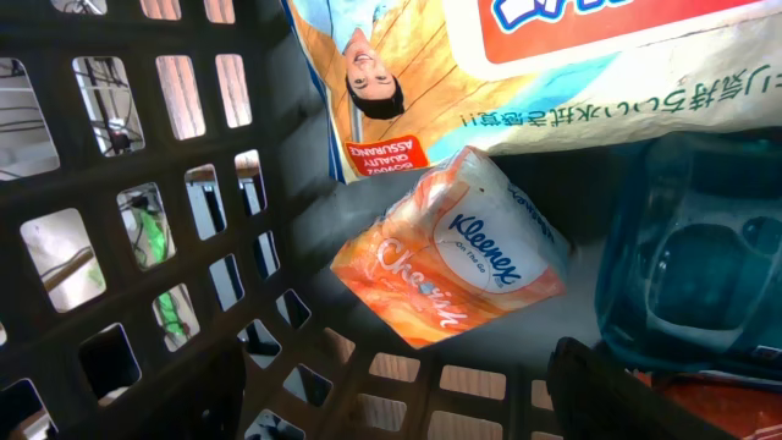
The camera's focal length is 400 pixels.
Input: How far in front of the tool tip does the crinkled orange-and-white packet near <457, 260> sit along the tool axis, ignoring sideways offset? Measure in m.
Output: 0.039 metres
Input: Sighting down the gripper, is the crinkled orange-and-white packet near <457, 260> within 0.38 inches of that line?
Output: no
